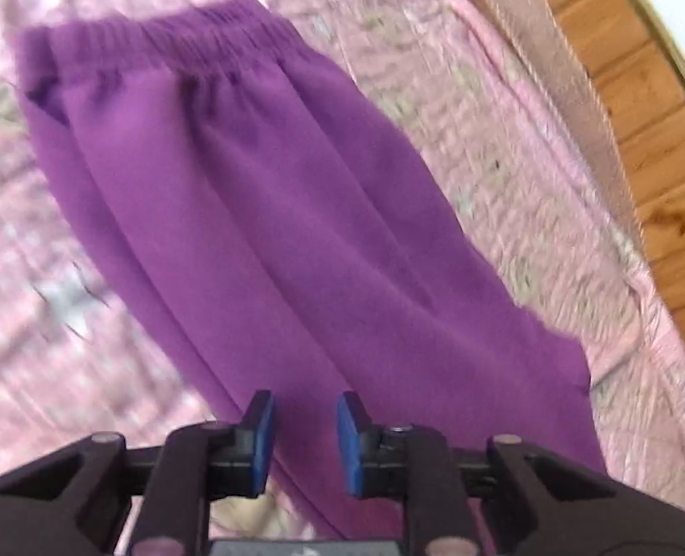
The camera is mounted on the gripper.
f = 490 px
In this image, is the spot at pixel 189,377 over 100 mm away from the camera? Return a boolean. true
Given 850 mm, is the spot at pixel 417,33 nearer the camera than that? Return a boolean. true
How far is the spot at pixel 319,191 from where the picture was taken? roughly 224 mm
Estimate the camera's range to the spot at pixel 195,278. roughly 157 mm
Tell me how far into the scene the spot at pixel 165,406 sits, measured from the camera. roughly 162 mm
I'd like to know which is nearer the camera: the spot at pixel 258,220 or the spot at pixel 677,476. the spot at pixel 258,220
